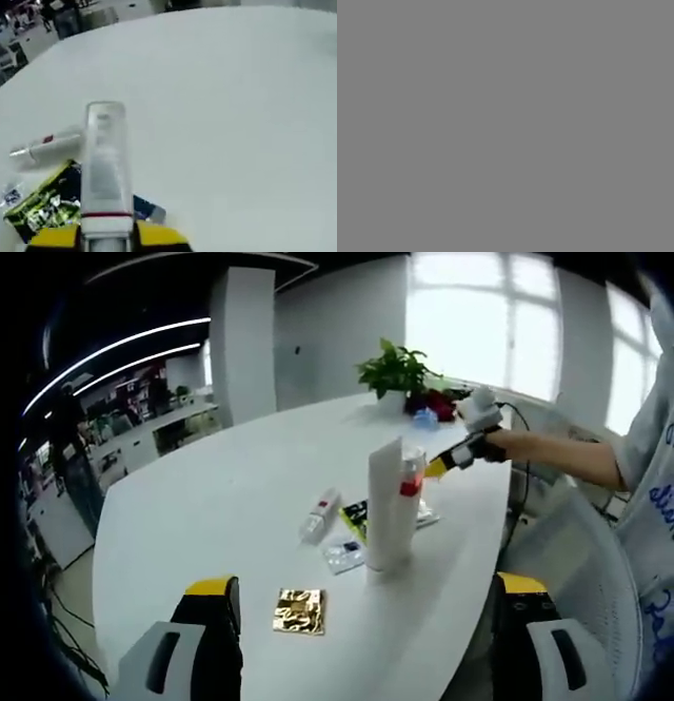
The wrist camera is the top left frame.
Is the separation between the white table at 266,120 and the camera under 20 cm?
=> no
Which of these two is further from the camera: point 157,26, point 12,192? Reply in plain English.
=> Farther: point 157,26
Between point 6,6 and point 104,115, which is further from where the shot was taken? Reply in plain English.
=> Point 6,6, I'd say.
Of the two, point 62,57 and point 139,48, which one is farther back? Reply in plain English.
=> point 62,57
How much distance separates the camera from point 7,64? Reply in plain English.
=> About 253.2 cm from the camera.
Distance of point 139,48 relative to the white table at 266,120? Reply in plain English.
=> ~41.2 cm
